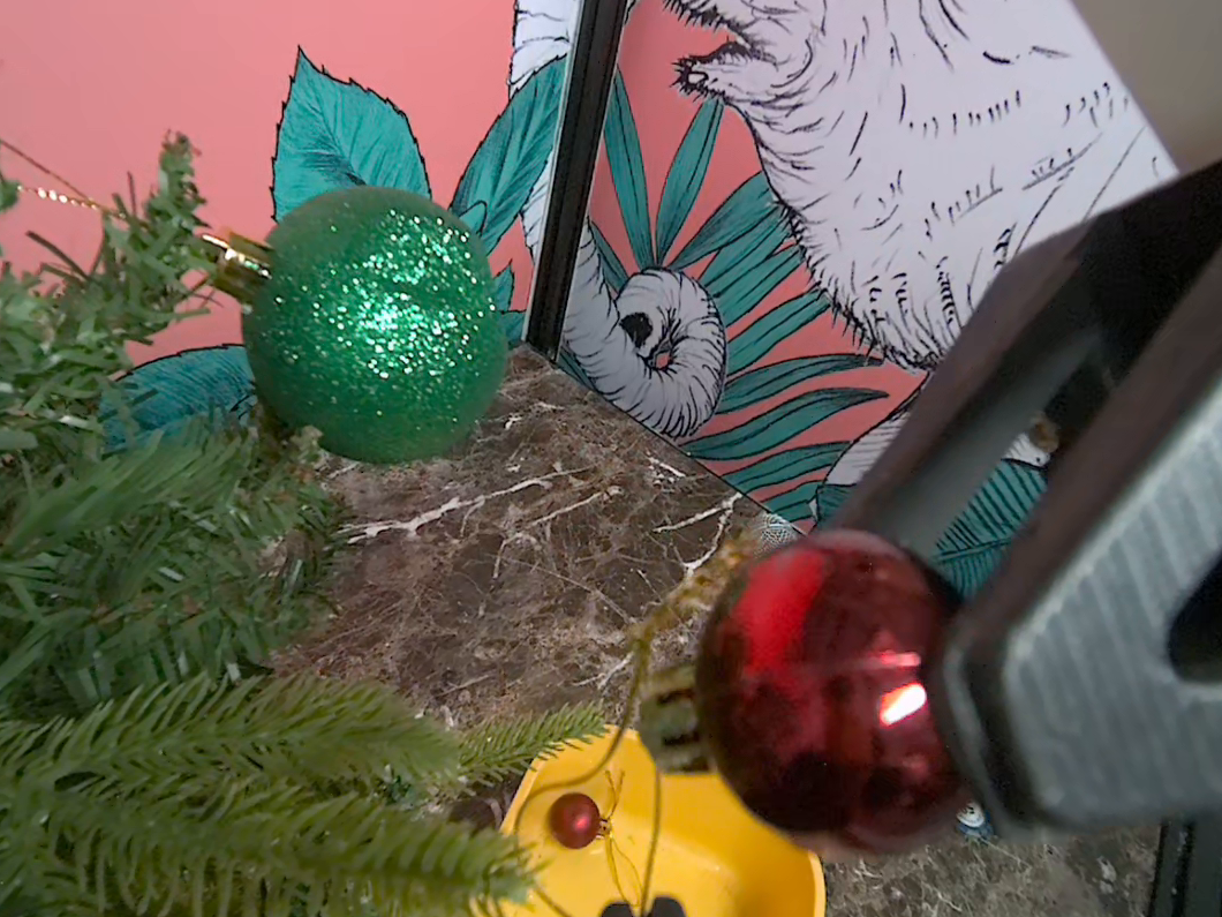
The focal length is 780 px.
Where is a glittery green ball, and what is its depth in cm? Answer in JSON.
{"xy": [372, 322], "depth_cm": 15.8}
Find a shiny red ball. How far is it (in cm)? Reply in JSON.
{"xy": [572, 817], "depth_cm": 43.3}
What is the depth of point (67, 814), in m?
0.135
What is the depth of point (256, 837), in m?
0.124
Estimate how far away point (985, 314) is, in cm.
10.6
